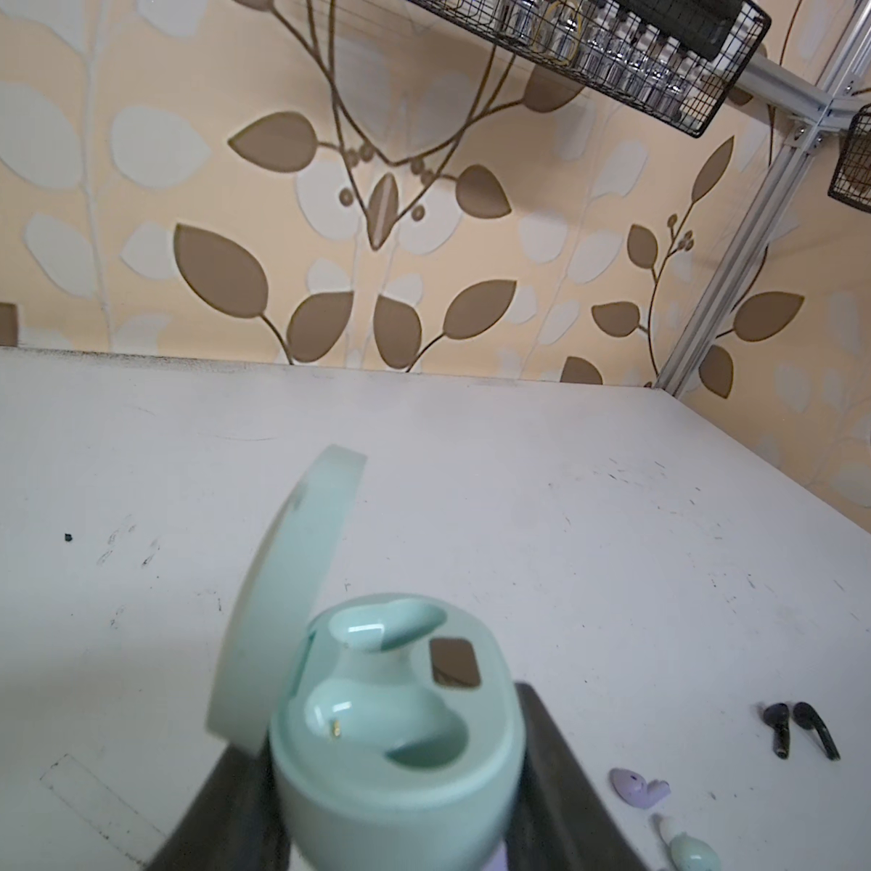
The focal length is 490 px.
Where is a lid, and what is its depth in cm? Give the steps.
Location: (247, 679)
Edges: (243, 581), (312, 606)
Size in the image = √((312 - 243)² + (606 - 581)²) = 73 px
Real size ≈ 1.1 cm
Depth = focal length · real size / size in the image = 490 · 1.1 / 73 = 7.4 cm
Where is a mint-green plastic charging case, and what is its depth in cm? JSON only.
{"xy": [378, 691], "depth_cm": 7.8}
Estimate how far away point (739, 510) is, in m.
0.55
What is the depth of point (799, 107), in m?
0.66
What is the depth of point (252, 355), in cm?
58.4
